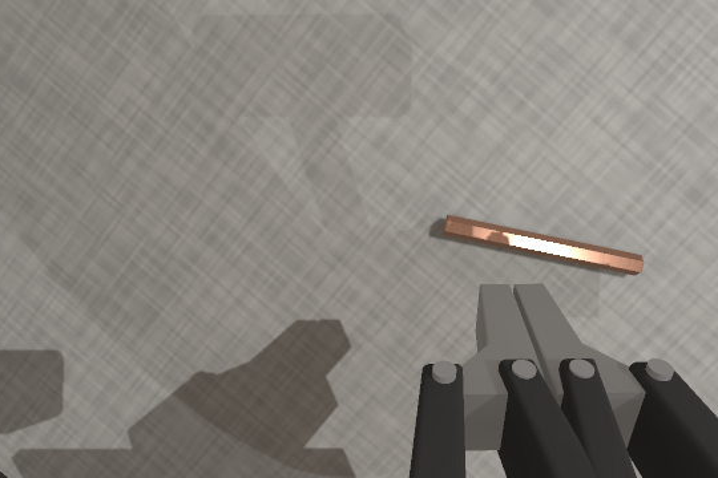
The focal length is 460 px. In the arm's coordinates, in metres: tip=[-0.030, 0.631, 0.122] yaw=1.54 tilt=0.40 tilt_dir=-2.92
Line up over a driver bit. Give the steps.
Driver bit: pixel (543, 244)
Going straight down, the gripper lands at: (486, 264)
Error right in the image ~ 0.022 m
Error up in the image ~ 0.009 m
Image right, in the arm's axes = (cos(yaw), sin(yaw)) = (cos(1.54), sin(1.54)) = (0.031, 1.000)
Image up, in the arm's axes = (-sin(yaw), cos(yaw)) = (-1.000, 0.031)
Move = error right * image right + error up * image up = 0.022 * (0.031, 1.000) + 0.009 * (-1.000, 0.031) = (-0.008, 0.022) m
Goal = tip + move = (-0.030, 0.631) + (-0.008, 0.022) = (-0.038, 0.653) m
Length of the move = sqrt((-0.008)**2 + 0.022**2) = 0.023 m
Lined up already (within 0.02 m)? 0.023 >= 0.02, so no
